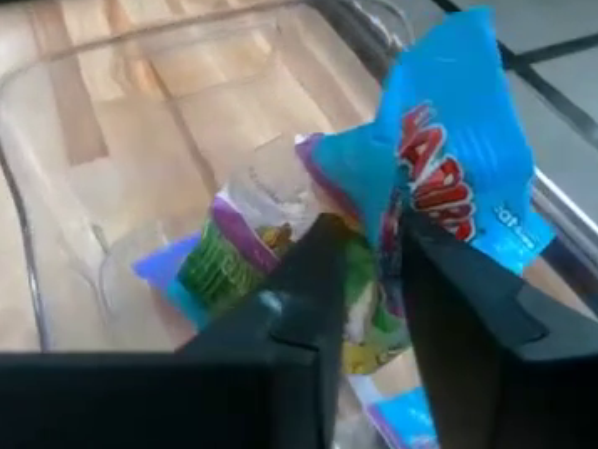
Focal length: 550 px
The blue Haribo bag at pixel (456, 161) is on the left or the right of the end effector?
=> I'd say right.
